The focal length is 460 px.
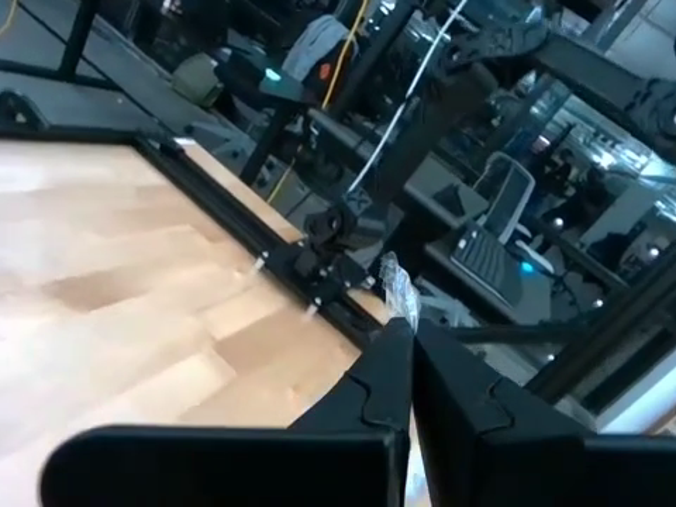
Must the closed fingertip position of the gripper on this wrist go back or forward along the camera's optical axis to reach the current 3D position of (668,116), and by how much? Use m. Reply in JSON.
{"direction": "forward", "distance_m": 0.274}

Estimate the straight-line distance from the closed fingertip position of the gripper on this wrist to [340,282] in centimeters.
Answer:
61.8

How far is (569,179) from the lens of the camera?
3284 millimetres

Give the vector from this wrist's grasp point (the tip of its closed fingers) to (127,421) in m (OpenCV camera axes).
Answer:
(-0.195, 0.123, 0.286)

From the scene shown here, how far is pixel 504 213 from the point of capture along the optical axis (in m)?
2.59

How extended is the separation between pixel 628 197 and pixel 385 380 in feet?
12.32

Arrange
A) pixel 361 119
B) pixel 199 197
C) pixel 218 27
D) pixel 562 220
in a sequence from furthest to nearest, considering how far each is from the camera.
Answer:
pixel 562 220 > pixel 218 27 > pixel 361 119 > pixel 199 197

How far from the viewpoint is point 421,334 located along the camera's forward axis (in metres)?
0.09

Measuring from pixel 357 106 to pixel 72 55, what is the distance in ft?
8.33

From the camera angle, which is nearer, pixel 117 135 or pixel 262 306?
pixel 262 306

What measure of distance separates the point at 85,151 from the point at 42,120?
6.5cm

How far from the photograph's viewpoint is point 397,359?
8.0cm

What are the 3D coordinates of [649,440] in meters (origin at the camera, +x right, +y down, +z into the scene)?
(0.024, 0.014, 0.033)

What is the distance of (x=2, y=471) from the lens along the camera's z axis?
0.32m

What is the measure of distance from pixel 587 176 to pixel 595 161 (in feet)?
0.39

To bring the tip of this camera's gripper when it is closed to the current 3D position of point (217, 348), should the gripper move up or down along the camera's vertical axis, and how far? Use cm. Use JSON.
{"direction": "down", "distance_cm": 8.7}

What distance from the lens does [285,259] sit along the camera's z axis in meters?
0.72

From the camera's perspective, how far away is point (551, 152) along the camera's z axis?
329.5cm

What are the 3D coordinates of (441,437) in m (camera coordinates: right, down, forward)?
(0.017, 0.031, 0.074)

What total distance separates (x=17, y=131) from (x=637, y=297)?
81.0cm

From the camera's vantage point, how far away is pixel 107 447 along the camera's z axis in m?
0.04

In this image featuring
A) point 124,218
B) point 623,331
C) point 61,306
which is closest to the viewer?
point 61,306

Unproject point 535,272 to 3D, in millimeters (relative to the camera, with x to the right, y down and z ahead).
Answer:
(663, 64, 1485)

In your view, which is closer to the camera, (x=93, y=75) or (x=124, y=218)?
(x=124, y=218)

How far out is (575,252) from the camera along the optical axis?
3.29 metres

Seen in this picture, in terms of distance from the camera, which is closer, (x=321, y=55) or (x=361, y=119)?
(x=361, y=119)

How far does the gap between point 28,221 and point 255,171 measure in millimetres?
2071
